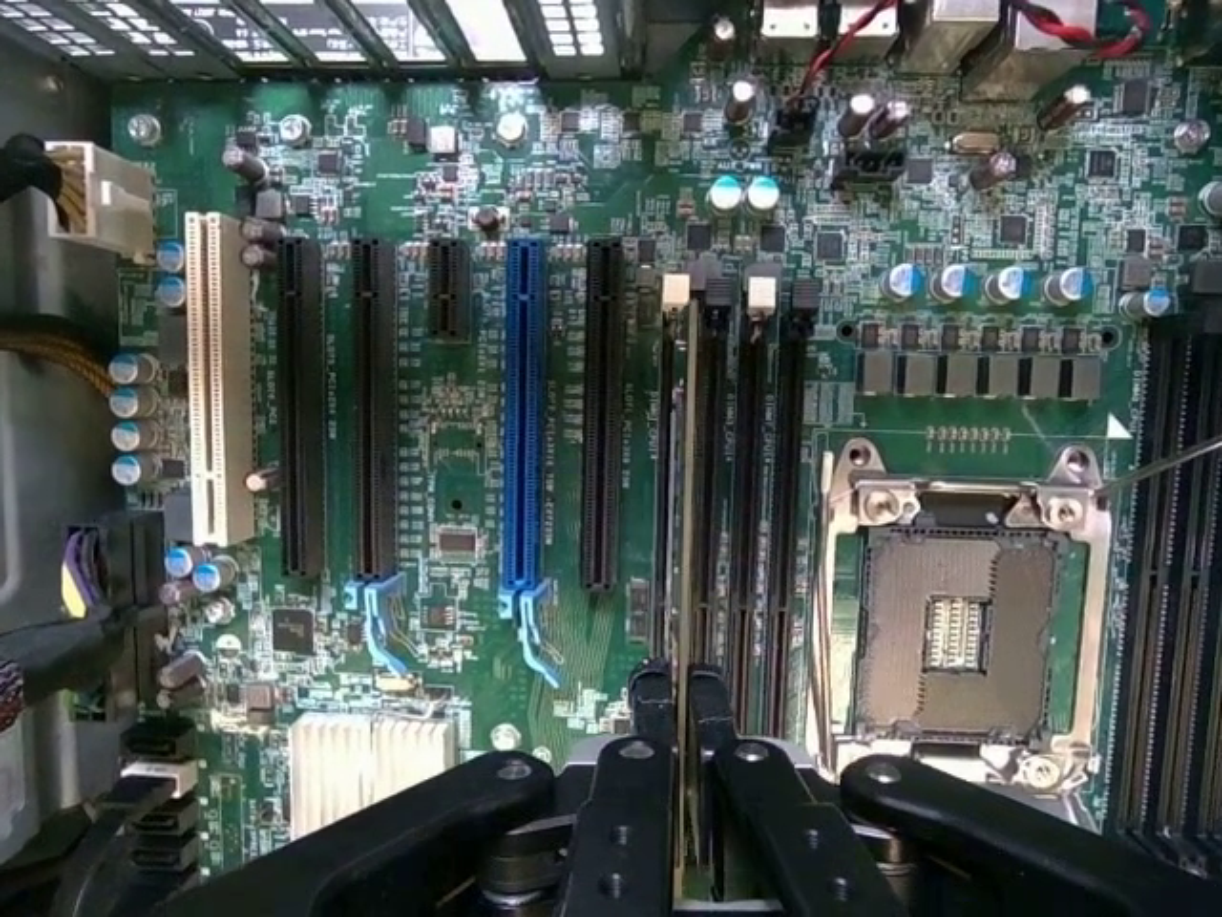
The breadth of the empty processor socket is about 5 cm.
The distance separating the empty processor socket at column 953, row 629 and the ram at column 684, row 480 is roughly 8 cm.
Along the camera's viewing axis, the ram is 20 cm out.
